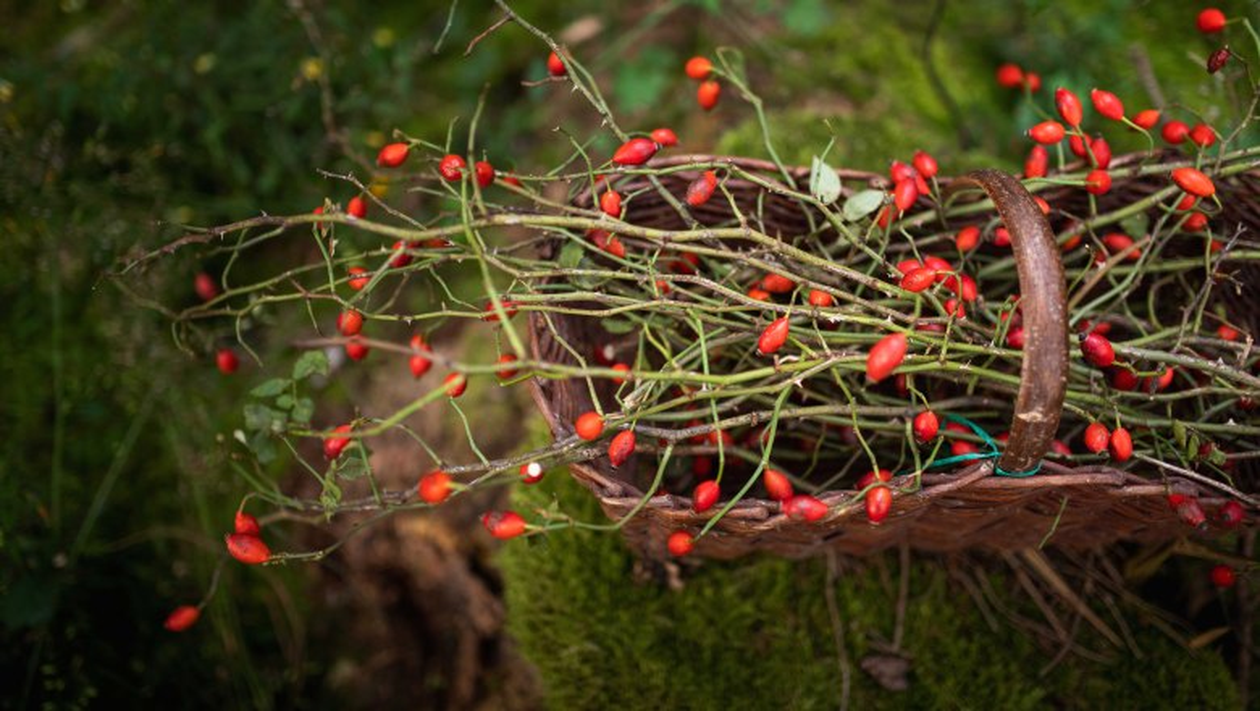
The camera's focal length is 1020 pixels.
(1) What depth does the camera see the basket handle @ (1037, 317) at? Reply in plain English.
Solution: From the viewpoint of this photo, the basket handle @ (1037, 317) is 46.8cm away.
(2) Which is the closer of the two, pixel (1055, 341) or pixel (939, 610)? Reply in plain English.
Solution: Between pixel (939, 610) and pixel (1055, 341), the nearer to the camera turns out to be pixel (1055, 341).
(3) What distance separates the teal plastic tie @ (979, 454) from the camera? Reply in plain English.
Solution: The teal plastic tie @ (979, 454) has a depth from the camera of 52.4cm.
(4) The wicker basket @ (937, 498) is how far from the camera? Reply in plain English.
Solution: The photo places the wicker basket @ (937, 498) at a depth of 52.8cm.
